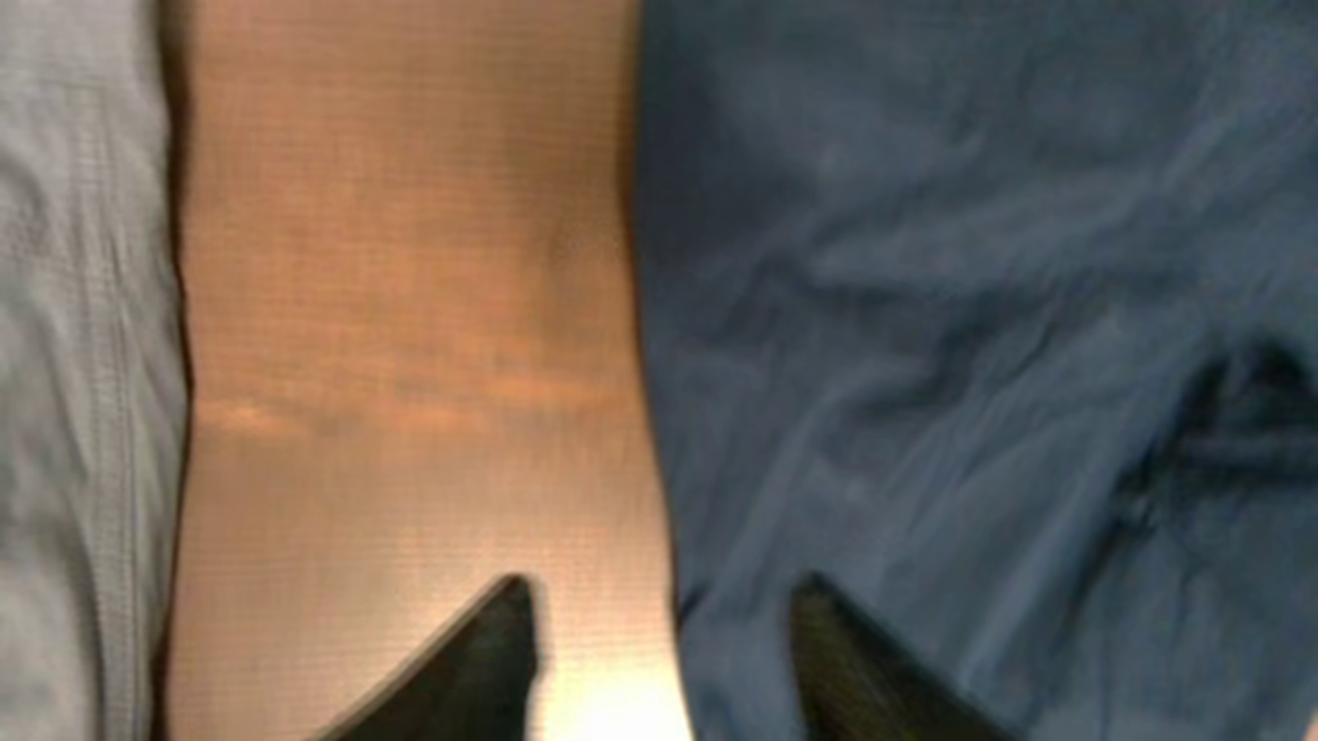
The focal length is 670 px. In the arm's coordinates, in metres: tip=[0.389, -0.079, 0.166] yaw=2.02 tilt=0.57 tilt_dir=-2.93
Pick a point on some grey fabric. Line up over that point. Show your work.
Grey fabric: at (93, 394)
Going straight down, the gripper lands at: (594, 493)
Gap right in the picture ≈ -0.171 m
Gap up in the picture ≈ 0.035 m
Picture right, in the arm's axes = (cos(yaw), sin(yaw)) = (cos(2.02), sin(2.02)) = (-0.434, 0.901)
Picture up, in the arm's axes = (-sin(yaw), cos(yaw)) = (-0.901, -0.434)
Move = gap right × picture right + gap up × picture up = -0.171 × (-0.434, 0.901) + 0.035 × (-0.901, -0.434) = (0.043, -0.169) m
Target = tip + move = (0.389, -0.079) + (0.043, -0.169) = (0.432, -0.248) m
Length of the move = √(0.043² + (-0.169)²) = 0.174 m
Lined up before moving (within 0.02 m)? 0.174 ≥ 0.02, so no
